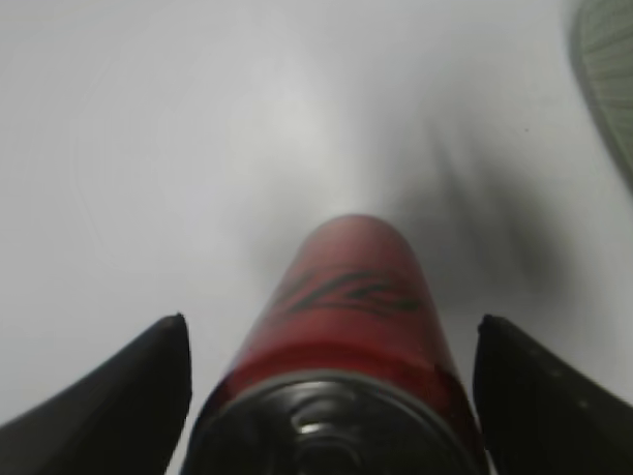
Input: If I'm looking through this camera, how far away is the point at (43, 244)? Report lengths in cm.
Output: around 23.6 cm
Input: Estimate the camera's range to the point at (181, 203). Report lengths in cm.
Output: around 23.0 cm
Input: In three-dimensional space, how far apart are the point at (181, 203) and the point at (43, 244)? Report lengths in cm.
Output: around 6.7 cm
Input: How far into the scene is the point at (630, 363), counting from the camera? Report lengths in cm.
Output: around 23.2 cm
